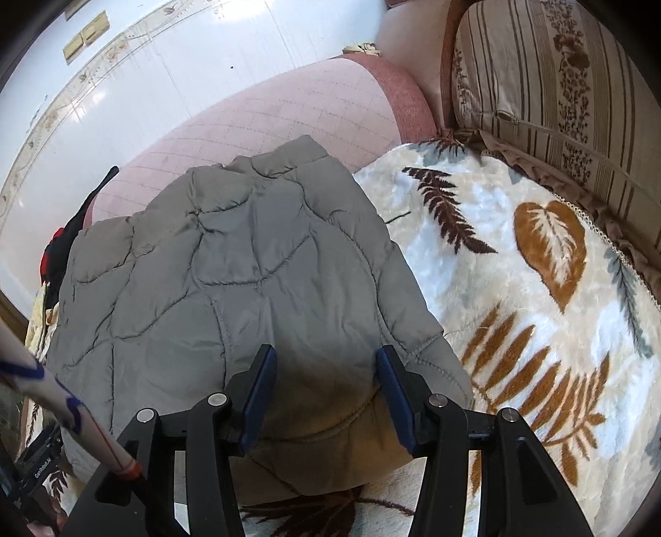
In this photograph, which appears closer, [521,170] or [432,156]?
[521,170]

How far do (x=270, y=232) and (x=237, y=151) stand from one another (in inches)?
10.66

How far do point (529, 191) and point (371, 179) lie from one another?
229 millimetres

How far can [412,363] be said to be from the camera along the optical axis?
11.1 cm

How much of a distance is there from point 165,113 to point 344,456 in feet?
2.481

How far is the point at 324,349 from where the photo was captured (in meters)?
0.116

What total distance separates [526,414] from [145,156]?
633mm

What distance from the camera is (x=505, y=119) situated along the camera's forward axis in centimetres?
26.0

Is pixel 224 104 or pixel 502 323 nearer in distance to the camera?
pixel 502 323

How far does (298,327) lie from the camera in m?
0.125

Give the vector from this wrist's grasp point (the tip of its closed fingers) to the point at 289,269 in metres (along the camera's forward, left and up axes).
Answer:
(0.018, 0.023, 0.046)

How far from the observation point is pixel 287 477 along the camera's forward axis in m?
0.094

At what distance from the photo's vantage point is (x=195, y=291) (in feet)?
0.471

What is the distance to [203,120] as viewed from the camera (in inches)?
13.64

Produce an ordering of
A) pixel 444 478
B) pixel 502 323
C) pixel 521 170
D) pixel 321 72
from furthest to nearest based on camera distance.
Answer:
pixel 321 72
pixel 521 170
pixel 502 323
pixel 444 478

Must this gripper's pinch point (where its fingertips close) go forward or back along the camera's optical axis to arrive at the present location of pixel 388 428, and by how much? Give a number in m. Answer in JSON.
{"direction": "back", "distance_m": 0.028}

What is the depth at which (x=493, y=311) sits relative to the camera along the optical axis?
153mm

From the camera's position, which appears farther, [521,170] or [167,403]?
[521,170]

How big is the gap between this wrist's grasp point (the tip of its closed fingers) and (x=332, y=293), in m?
0.033

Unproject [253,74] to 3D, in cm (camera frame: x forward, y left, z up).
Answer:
(45.4, 18.4, 52.9)

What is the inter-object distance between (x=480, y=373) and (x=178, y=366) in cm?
18.9

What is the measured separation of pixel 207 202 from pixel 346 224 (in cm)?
12.9

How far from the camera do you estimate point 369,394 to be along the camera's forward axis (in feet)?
0.350

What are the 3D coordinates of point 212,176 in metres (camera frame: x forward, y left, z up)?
(0.216, 0.113, 0.108)

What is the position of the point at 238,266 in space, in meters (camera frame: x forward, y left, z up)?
(0.152, 0.055, 0.012)

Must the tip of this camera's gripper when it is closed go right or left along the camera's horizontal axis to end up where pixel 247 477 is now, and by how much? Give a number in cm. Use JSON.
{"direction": "left", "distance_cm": 3.9}

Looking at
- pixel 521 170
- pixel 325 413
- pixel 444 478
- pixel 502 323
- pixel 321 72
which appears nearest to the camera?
pixel 444 478
